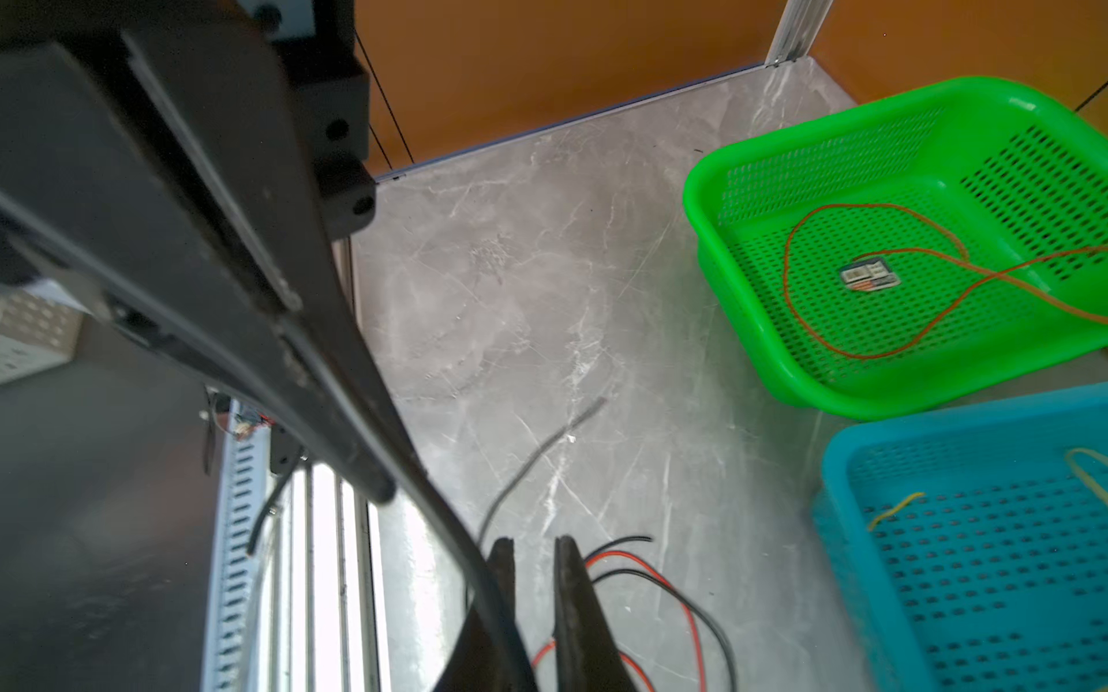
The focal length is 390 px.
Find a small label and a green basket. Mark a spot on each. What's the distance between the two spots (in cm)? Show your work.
Small label: pixel (867, 275), depth ~ 42.0 cm
Green basket: pixel (971, 150), depth ~ 42.8 cm
Gap in the image plane ~ 17.8 cm
Depth gap = 42.8 - 42.0 = 0.8 cm
Total distance = sqrt(gap in the image plane**2 + depth gap**2) = sqrt(17.8**2 + 0.8**2) = 17.8 cm
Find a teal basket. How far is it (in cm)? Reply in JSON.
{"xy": [975, 580], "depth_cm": 30.5}
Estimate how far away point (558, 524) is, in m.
0.353
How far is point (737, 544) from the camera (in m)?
0.333
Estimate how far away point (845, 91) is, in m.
0.550
